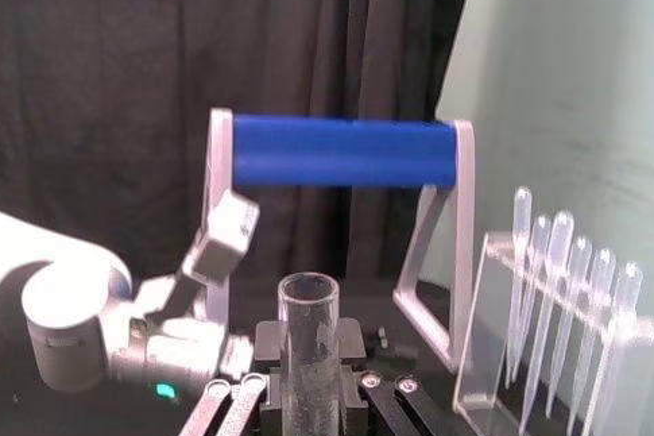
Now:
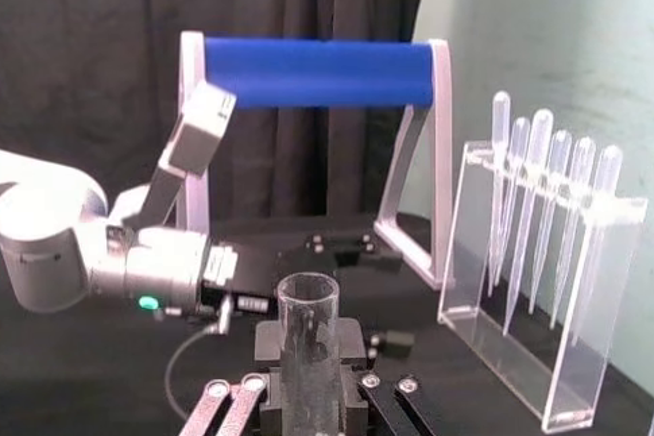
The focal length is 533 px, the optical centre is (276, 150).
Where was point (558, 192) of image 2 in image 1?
[577, 302]
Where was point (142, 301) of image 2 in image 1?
[159, 388]
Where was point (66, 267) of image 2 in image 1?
[89, 352]
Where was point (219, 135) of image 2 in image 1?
[241, 250]
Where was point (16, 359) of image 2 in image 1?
[35, 426]
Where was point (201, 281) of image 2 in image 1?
[217, 374]
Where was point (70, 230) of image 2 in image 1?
[95, 317]
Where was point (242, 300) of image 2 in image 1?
hidden
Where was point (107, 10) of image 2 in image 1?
[142, 58]
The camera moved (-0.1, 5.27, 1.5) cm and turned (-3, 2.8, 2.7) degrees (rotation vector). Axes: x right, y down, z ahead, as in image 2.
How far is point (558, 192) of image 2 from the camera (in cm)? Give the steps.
Match in image 1: (577, 302)
Lens distortion: small
Corrected for the turn = (577, 302) rotated by (3, -2.8, -2.7) degrees = (546, 256)
Disparity in y = 256 - 192 = 64 px
Pixels from centre = 256 - 150 = 106 px
Depth = (focal length · move down - pixels from centre · move ahead) / disparity = (533 · 5.27 - 106 · 1.5) / 64 = (2808.91 - 159) / 64 = 2649.91 / 64 = 41.4 cm
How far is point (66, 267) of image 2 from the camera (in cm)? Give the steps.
Match in image 1: (89, 352)
Lens distortion: small
Corrected for the turn = (89, 352) rotated by (3, -2.8, -2.7) degrees = (72, 333)
Disparity in y = 333 - 267 = 66 px
Pixels from centre = 333 - 150 = 183 px
Depth = (focal length · move down - pixels from centre · move ahead) / disparity = (533 · 5.27 - 183 · 1.5) / 66 = (2808.91 - 274.5) / 66 = 2534.41 / 66 = 38.4 cm
